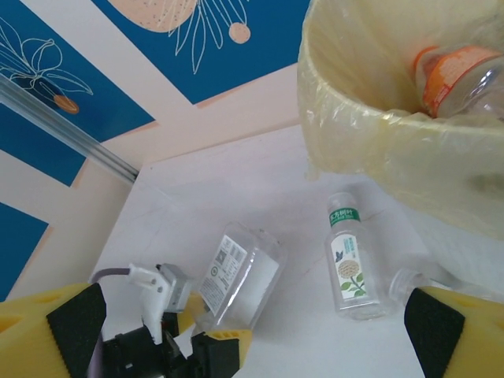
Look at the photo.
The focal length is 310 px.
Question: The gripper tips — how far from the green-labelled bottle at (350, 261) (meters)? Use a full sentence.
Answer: From the fingertips, the distance to the green-labelled bottle at (350, 261) comes to 0.291 metres.

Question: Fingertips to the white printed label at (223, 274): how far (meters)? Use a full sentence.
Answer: The gap from the gripper tips to the white printed label at (223, 274) is around 0.291 metres.

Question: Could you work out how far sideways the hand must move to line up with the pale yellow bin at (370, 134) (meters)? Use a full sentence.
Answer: Taken left-right from the claw, the pale yellow bin at (370, 134) is located 0.055 metres right.

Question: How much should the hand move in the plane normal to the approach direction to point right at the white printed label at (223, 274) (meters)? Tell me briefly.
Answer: Go 0.037 metres left and 0.189 metres down.

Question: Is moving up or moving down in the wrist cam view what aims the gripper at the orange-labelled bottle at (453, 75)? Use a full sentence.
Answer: Going by the hand-eye camera, the hand must shift toward the orange-labelled bottle at (453, 75) up.

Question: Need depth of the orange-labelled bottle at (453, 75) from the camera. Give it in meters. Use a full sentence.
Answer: From the viewpoint of this photo, the orange-labelled bottle at (453, 75) is 0.226 metres away.

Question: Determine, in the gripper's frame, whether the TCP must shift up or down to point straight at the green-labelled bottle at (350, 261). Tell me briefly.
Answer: Go down.

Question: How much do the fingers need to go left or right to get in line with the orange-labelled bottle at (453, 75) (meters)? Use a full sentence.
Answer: Measured left/right from the fingertips, the orange-labelled bottle at (453, 75) sits 0.147 metres right.

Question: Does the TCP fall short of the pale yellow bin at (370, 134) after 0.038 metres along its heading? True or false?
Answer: true

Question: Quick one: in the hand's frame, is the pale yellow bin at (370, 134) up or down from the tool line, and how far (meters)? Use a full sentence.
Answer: Looking through the wrist camera, the vertical separation between the gripper's forward line and the pale yellow bin at (370, 134) is 0.029 metres up.

